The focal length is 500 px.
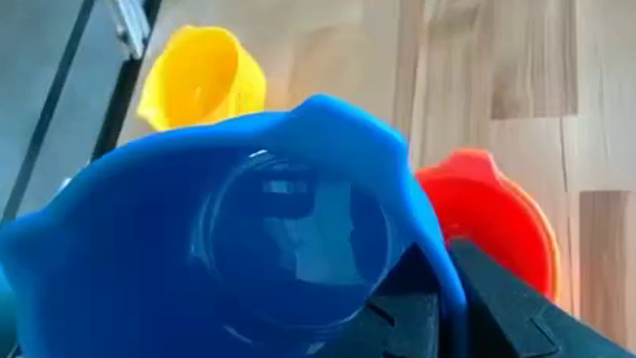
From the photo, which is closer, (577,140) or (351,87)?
(577,140)

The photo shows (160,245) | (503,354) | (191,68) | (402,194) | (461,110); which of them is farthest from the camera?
(191,68)

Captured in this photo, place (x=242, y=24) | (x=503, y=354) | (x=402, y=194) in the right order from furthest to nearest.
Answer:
(x=242, y=24) > (x=402, y=194) > (x=503, y=354)

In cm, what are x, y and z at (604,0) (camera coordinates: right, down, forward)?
(15.1, -9.5, 24.5)

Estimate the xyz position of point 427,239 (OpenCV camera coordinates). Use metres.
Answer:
(0.018, 0.010, 0.082)

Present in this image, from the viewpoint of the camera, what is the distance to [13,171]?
6.350 ft

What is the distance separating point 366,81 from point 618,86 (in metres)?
0.14

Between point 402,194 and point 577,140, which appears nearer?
point 402,194

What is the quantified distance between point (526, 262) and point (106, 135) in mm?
331

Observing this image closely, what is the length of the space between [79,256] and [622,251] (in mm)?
204

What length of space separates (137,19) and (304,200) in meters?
0.35

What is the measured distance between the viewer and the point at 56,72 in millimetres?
2049

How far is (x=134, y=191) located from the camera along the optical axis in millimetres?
102

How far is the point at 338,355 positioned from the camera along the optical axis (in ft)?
0.20

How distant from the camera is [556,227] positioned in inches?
8.65

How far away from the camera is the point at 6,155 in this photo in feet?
6.51

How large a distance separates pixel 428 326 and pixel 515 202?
125mm

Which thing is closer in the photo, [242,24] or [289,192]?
[289,192]

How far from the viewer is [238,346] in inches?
4.84

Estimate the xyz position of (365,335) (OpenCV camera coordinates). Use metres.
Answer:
(0.006, 0.020, 0.065)

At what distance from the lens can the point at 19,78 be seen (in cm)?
215.4

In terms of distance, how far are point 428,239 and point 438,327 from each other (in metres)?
0.02

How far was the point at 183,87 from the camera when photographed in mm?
334
